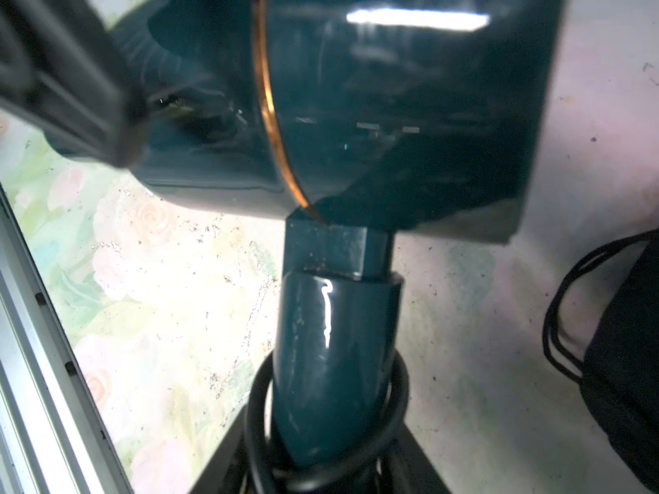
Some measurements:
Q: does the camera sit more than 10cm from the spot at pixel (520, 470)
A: yes
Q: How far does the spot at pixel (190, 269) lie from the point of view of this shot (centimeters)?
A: around 21.9cm
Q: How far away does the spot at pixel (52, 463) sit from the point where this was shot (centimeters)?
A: around 20.0cm
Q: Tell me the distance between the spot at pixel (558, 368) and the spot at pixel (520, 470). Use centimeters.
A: around 6.3cm
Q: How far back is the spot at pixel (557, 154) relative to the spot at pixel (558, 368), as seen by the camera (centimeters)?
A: around 2.9cm
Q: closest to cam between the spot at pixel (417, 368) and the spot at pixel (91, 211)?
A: the spot at pixel (417, 368)
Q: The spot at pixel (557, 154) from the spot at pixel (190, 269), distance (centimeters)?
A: around 28.5cm
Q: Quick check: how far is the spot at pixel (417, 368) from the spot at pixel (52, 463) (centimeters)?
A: around 29.1cm
